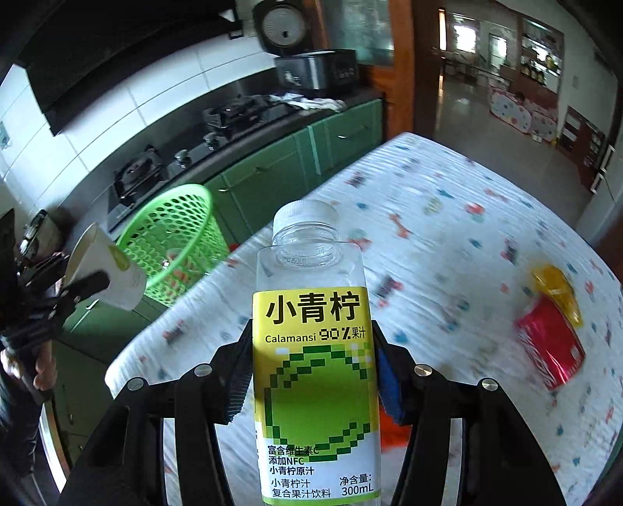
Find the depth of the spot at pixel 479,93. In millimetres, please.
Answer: 2683 mm
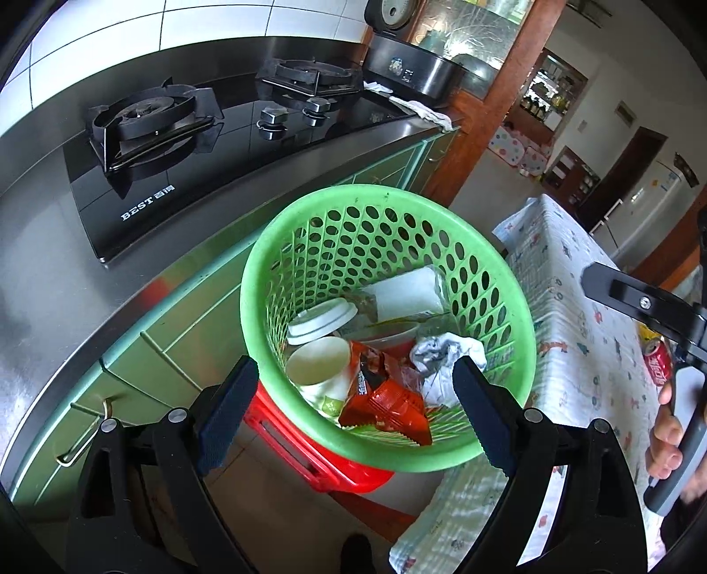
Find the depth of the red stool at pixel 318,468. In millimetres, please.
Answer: 344 mm
